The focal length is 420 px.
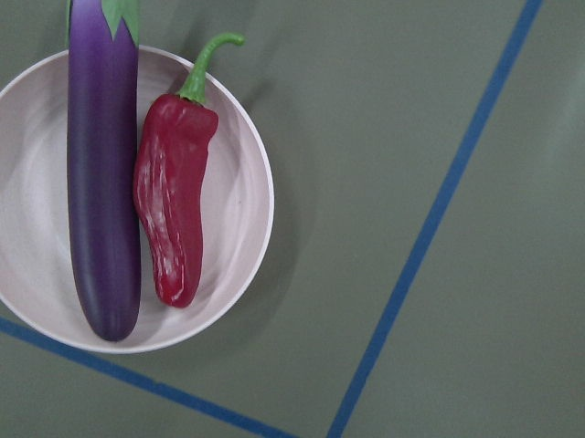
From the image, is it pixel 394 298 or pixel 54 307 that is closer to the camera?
pixel 54 307

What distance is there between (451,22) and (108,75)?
26.4cm

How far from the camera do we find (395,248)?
0.348 metres

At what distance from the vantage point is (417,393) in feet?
1.162

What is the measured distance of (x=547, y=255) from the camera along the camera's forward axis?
0.358 m

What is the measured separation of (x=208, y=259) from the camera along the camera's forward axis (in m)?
0.327

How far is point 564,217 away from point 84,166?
374mm

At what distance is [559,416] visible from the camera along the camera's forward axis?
0.364 meters

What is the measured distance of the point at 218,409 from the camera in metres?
0.343

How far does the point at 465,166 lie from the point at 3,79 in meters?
0.376

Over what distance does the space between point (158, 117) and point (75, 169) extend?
0.062 m

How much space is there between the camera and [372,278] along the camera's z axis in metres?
0.348

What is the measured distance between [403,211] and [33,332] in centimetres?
31.1

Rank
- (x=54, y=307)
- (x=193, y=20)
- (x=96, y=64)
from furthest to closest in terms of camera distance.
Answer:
1. (x=193, y=20)
2. (x=54, y=307)
3. (x=96, y=64)

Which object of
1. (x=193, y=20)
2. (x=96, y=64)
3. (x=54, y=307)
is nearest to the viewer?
(x=96, y=64)

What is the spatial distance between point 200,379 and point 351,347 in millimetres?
125

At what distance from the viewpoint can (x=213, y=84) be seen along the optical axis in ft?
0.985

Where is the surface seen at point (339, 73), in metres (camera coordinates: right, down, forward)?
(0.038, -0.119, 0.342)

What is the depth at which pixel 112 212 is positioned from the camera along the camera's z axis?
0.904 ft

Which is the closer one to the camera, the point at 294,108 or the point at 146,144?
the point at 146,144

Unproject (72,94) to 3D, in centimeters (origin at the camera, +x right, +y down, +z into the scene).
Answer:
(-13.6, -7.9, 26.3)

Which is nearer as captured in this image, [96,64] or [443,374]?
[96,64]

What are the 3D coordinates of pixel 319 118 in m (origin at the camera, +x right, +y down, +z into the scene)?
(0.022, -0.083, 0.342)
